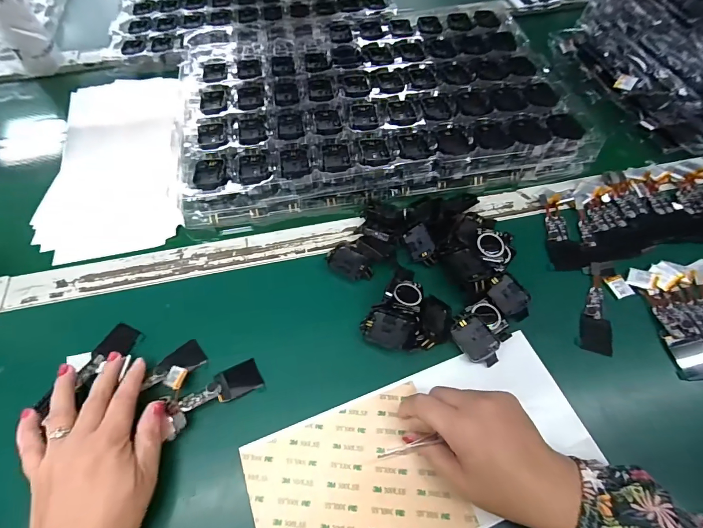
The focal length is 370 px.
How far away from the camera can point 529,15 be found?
0.687m

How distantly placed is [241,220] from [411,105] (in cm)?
25.8

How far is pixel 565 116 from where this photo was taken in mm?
449

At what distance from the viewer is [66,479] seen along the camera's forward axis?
0.845 feet

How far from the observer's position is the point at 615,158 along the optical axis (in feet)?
1.714

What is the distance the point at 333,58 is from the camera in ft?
1.738

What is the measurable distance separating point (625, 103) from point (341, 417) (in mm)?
597

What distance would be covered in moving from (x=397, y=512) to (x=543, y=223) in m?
0.331

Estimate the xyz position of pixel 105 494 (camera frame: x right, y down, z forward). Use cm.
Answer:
(-17.0, 15.9, 25.3)

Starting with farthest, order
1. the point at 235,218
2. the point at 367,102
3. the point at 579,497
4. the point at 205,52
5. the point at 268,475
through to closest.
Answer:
the point at 205,52 > the point at 367,102 > the point at 235,218 > the point at 268,475 > the point at 579,497

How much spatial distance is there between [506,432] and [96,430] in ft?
1.001

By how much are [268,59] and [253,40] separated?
0.235 ft

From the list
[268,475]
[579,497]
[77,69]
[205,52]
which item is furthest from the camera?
[77,69]

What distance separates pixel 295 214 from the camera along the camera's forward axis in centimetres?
43.3

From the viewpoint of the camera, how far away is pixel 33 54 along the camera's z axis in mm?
565

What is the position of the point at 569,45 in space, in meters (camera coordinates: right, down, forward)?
(0.369, -0.370, 0.620)

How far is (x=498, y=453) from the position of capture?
0.251m

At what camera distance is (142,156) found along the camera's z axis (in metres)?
0.492

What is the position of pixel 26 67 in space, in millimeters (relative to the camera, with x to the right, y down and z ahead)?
(-516, -312, 583)

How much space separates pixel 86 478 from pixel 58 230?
30.9cm

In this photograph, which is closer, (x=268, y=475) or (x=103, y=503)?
(x=103, y=503)

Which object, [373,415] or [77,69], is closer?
[373,415]
